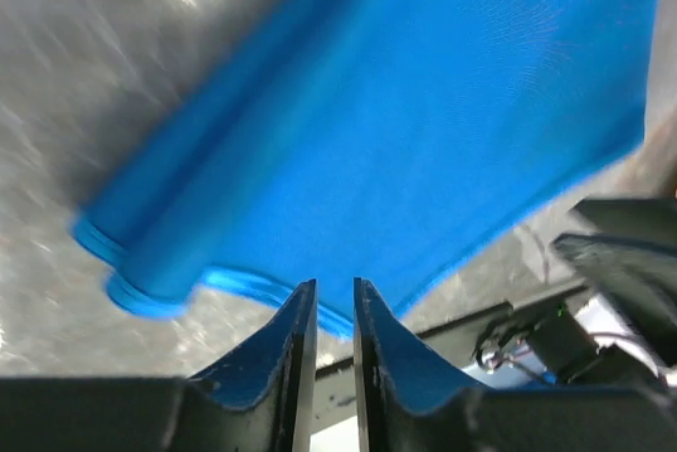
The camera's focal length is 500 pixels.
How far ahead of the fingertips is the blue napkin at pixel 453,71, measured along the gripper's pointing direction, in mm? In the pointing direction, the distance still to close between the jaws and the blue napkin at pixel 453,71 is 106 mm.
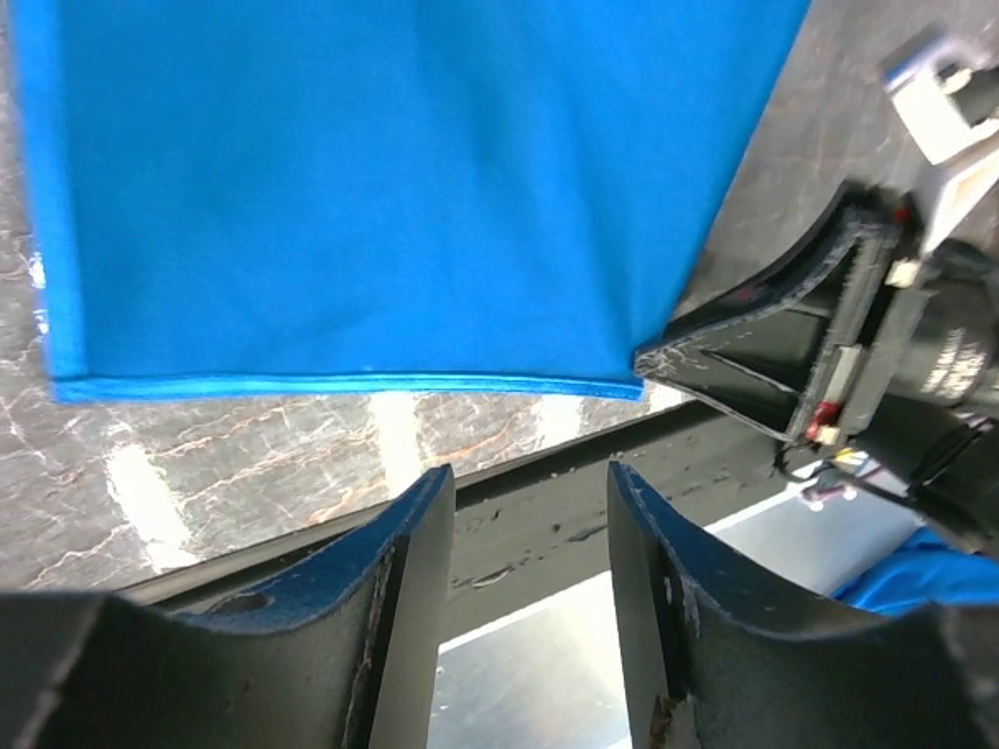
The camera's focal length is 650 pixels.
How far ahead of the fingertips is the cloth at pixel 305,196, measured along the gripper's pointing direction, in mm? In the pointing direction, the distance still to close between the jaws and the cloth at pixel 305,196 is 101 mm.
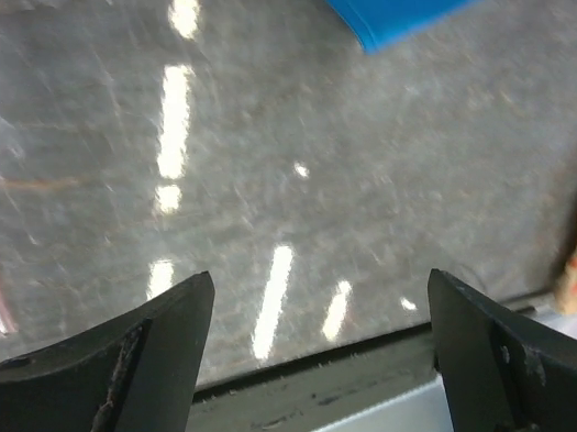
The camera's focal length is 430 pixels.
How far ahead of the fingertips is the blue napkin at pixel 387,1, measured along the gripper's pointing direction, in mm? In the pointing direction, the distance still to close between the jaws and the blue napkin at pixel 387,1 is 133 mm.
